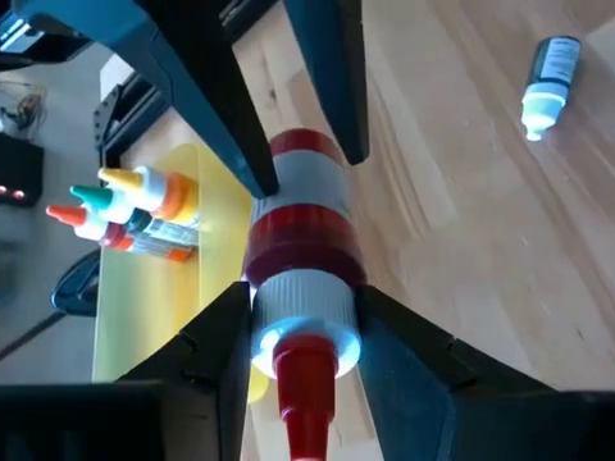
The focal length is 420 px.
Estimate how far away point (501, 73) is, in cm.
22.9
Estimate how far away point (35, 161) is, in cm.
316.8
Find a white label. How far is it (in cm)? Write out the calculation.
Position in the image: (563, 46)
Edges: (556, 78), (565, 38)
Apparent size = √((565 − 556)² + (78 − 38)²) = 41 px
True size ≈ 2.0 cm
Distance = focal length × true size / apparent size = 420 × 2.0 / 41 = 20.5 cm
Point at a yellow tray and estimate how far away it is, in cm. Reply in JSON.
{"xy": [156, 292], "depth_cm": 37.0}
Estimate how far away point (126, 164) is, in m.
0.496
